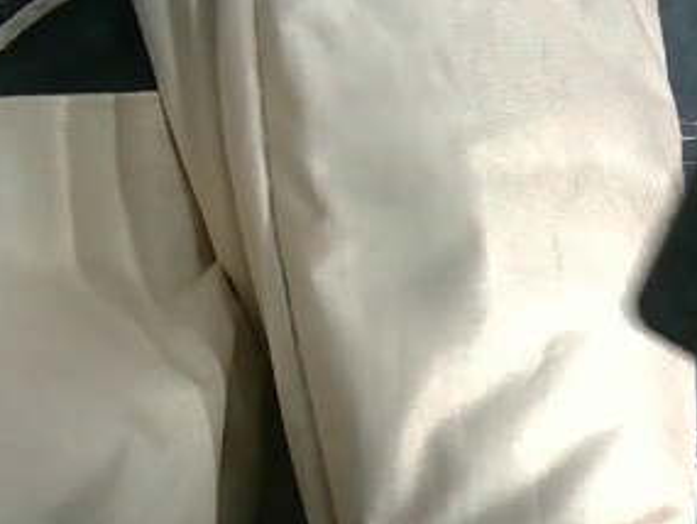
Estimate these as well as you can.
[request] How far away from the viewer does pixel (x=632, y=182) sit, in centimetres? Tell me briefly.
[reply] Pixel (x=632, y=182) has a depth from the camera of 11.4 cm.
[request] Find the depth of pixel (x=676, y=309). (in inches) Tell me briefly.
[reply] The range from the camera to pixel (x=676, y=309) is 3.1 in.
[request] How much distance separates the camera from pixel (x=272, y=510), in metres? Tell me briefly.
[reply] From the viewpoint of this photo, pixel (x=272, y=510) is 0.123 m away.
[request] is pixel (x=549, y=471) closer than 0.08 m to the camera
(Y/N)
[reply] N.
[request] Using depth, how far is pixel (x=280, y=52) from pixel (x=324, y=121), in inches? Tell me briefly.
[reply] The actual distance between pixel (x=280, y=52) and pixel (x=324, y=121) is close to 0.3 in.
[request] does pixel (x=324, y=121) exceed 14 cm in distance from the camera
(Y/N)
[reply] N.
